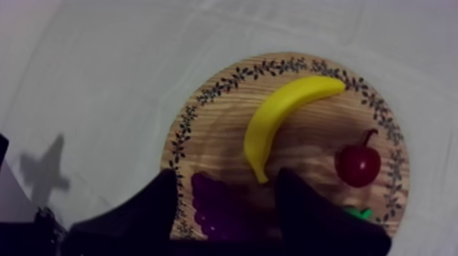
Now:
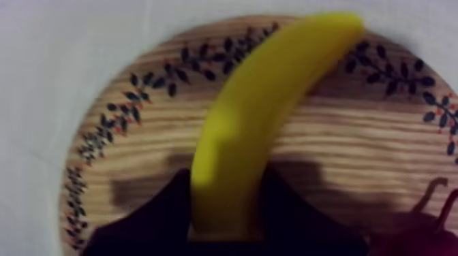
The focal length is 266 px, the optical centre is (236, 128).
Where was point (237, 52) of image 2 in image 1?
[286, 66]
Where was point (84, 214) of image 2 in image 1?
[190, 131]
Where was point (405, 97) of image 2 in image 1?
[353, 92]
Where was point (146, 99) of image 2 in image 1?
[243, 79]
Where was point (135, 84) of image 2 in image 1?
[238, 71]
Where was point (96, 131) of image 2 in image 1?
[211, 89]
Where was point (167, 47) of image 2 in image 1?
[256, 59]
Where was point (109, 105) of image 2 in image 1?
[222, 78]
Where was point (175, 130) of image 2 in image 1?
[253, 94]
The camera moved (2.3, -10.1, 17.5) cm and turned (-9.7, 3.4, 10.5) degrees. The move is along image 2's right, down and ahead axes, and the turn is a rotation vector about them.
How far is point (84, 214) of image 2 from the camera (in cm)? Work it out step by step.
Same point in image 1: (190, 131)
Lens distortion: too large to triangulate
Estimated depth ≈ 15.6 cm
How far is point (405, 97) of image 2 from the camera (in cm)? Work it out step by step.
Same point in image 1: (353, 92)
Lens distortion: too large to triangulate
Estimated depth ≈ 11.4 cm
